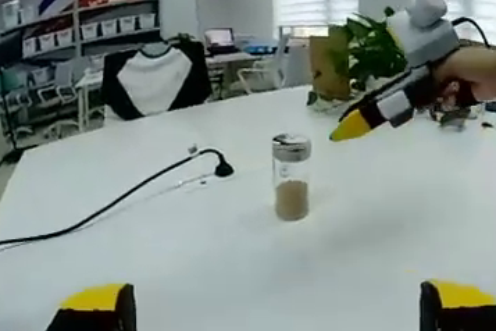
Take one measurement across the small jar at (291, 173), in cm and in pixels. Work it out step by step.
Real size ≈ 13.1 cm
Endpoints: (291, 135), (291, 220)
Apparent size = 220 - 135 = 85 px
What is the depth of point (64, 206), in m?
0.462
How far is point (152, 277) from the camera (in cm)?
32.8
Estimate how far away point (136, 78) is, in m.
1.080
